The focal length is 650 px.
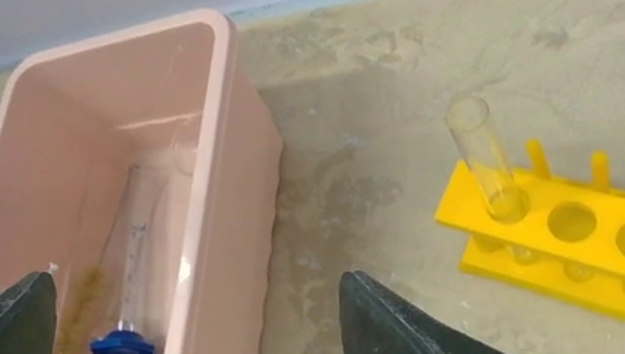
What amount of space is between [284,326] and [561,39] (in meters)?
0.286

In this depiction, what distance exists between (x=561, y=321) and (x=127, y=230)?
1.152 feet

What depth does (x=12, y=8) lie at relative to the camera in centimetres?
68.6

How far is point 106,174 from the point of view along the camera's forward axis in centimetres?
58.7

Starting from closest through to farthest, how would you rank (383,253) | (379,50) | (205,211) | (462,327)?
(205,211) < (462,327) < (383,253) < (379,50)

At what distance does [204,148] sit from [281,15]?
0.263m

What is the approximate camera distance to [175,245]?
1.793 feet

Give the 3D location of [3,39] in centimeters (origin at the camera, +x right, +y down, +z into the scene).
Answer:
(-37.3, -16.8, 74.6)

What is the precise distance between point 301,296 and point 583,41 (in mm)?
268

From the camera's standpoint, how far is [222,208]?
41.4 centimetres

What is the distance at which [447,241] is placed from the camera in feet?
1.538

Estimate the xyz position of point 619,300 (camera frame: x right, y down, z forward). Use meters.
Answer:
(0.173, 0.072, 0.401)

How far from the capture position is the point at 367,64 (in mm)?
557

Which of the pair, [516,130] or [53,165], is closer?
[516,130]

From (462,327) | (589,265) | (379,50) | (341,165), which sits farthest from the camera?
(379,50)

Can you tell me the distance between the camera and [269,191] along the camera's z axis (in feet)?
1.687

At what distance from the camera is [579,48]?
0.494m

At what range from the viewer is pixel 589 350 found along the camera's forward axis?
1.338ft

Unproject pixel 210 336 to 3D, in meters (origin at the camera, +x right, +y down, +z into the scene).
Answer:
(-0.064, 0.099, 0.391)

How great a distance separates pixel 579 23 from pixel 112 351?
0.422 meters

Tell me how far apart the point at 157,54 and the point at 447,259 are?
0.252 meters

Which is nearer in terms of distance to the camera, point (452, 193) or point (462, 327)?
point (452, 193)
